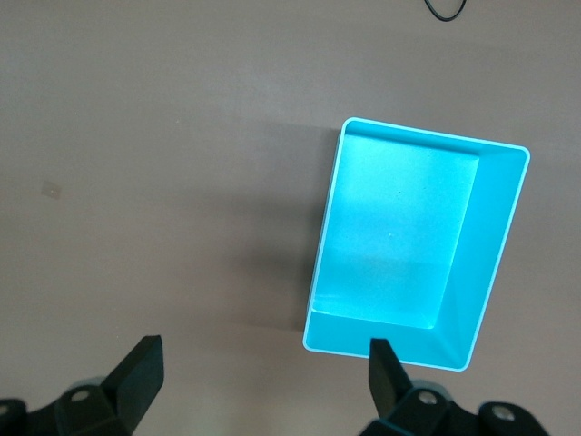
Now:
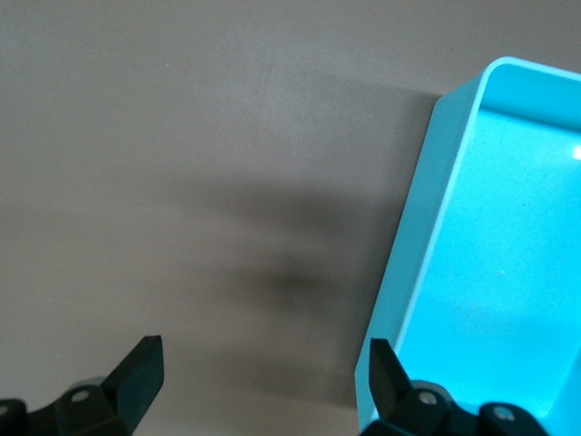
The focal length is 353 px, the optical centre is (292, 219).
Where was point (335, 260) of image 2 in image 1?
[287, 233]
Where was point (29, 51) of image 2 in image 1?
[94, 119]
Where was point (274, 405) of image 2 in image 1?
[257, 332]
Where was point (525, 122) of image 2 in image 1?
[393, 142]
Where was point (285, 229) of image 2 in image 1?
[255, 216]
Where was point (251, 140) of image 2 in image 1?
[230, 163]
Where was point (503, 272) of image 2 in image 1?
[393, 234]
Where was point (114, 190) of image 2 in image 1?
[148, 199]
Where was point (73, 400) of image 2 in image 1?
on the gripper
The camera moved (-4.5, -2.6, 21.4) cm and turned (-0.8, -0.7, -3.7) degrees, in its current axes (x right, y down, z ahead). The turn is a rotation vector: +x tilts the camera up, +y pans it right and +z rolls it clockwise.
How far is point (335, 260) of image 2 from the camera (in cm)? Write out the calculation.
In image 1: (287, 233)
Lens distortion: small
With the camera's turn undone = (287, 233) rotated by (0.8, 0.7, 3.7) degrees = (291, 228)
Shift in x = 291 - 335 = -44 px
Pixels from centre = 291 - 292 = -1 px
Depth = (focal length · move right - pixels from centre · move ahead) / shift = (353 · (-4.5) - (-1) · 21.4) / (-44) = (-1588.5 - (-21.4)) / (-44) = -1567.1 / (-44) = 35.6 cm
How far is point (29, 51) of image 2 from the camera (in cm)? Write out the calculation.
In image 1: (94, 119)
Lens distortion: small
With the camera's turn undone = (94, 119) rotated by (0.8, 0.7, 3.7) degrees = (106, 102)
Shift in x = 106 - 29 = 77 px
Pixels from centre = 106 - 292 = -186 px
Depth = (focal length · move right - pixels from centre · move ahead) / shift = (353 · (-4.5) - (-186) · 21.4) / 77 = (-1588.5 - (-3980.4)) / 77 = 2391.9 / 77 = 31.1 cm
